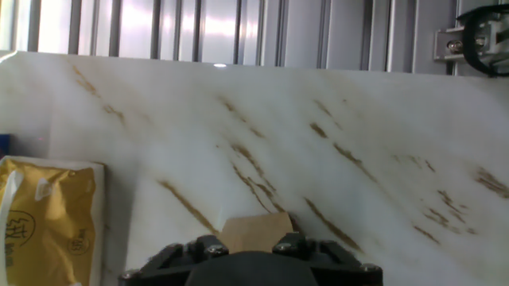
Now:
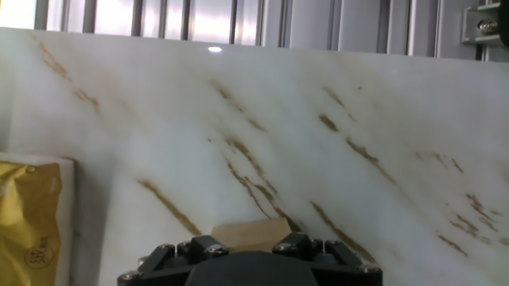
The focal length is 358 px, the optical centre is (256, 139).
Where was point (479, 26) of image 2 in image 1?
[448, 46]
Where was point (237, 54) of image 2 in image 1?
[240, 73]
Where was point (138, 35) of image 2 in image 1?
[156, 57]
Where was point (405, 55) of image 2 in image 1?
[384, 71]
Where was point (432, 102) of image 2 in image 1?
[408, 111]
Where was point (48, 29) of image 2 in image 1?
[80, 52]
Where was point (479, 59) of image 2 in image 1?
[449, 73]
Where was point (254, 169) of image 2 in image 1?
[256, 171]
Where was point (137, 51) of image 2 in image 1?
[155, 72]
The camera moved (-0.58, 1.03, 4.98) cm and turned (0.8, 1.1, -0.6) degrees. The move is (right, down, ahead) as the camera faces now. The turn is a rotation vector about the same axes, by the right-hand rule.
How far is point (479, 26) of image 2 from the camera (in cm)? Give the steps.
Match in image 1: (448, 46)
Lens distortion: small
Corrected for the turn = (448, 46) rotated by (-0.8, -1.1, 0.6) degrees = (440, 54)
Disparity in x = 440 - 479 = -39 px
Pixels from centre = 440 - 256 = 184 px
Depth = (focal length * move right - pixels from centre * move ahead) / disparity = (358 * (-0.58) - 184 * 4.98) / (-39) = (-207.64 - 916.32) / (-39) = -1123.96 / (-39) = 28.8 cm
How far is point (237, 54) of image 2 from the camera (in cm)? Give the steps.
Match in image 1: (240, 73)
Lens distortion: small
Corrected for the turn = (240, 73) rotated by (-0.8, -1.1, 0.6) degrees = (234, 78)
Disparity in y = 78 - 54 = 24 px
Pixels from centre = 78 - 139 = -61 px
Depth = (focal length * move down - pixels from centre * move ahead) / disparity = (358 * 1.03 - (-61) * 4.98) / 24 = (368.74 - (-303.78)) / 24 = 672.52 / 24 = 28.0 cm
